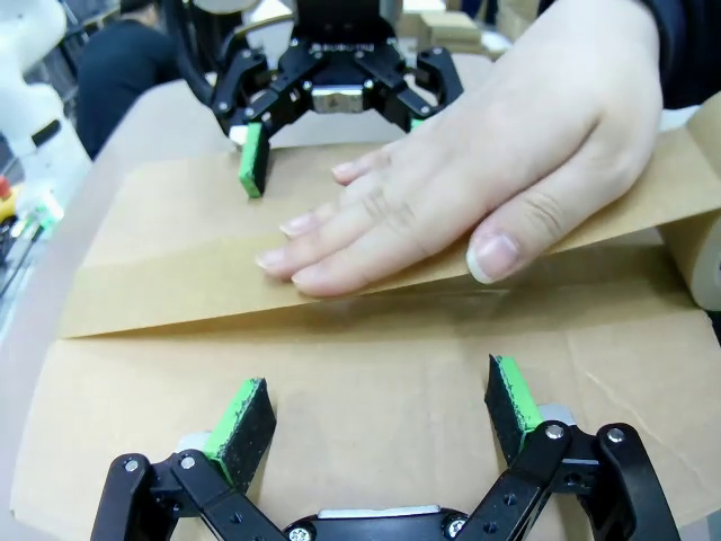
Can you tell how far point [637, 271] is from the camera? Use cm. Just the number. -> 17.8
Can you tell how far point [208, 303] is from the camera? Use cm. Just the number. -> 17.1
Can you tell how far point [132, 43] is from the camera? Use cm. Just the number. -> 132.3
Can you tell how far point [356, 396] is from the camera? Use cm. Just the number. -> 15.0
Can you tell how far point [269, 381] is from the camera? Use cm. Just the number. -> 15.3
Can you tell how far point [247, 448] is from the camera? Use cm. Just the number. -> 11.1
